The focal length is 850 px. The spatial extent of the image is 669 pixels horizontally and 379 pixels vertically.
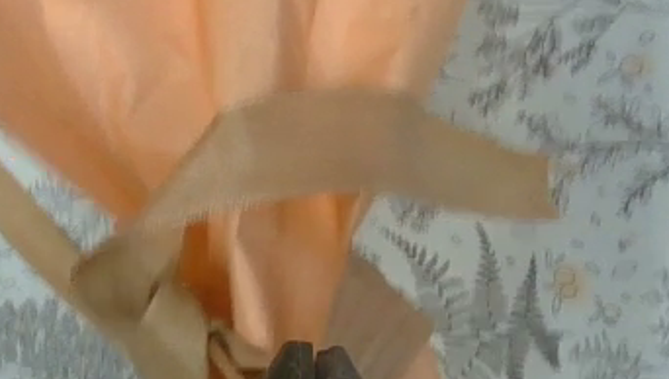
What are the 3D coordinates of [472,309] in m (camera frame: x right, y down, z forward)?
(0.061, 0.053, 0.372)

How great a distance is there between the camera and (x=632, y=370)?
0.350 metres

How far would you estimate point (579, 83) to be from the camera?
1.219 ft

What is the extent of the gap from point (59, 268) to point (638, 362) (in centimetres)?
28.5

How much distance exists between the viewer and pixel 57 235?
17.27 inches

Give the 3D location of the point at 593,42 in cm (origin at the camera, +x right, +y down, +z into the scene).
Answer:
(11.2, -6.3, 37.2)

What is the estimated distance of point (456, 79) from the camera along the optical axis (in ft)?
1.270

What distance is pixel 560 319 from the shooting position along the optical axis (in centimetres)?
36.1

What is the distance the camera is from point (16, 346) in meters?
0.439

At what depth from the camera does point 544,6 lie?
380mm

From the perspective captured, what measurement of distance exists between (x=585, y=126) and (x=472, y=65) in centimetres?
5.7

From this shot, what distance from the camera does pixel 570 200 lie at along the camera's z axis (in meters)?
0.366

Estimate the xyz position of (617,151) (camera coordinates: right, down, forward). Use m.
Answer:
(0.120, -0.016, 0.363)

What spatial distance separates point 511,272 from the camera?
0.370 m
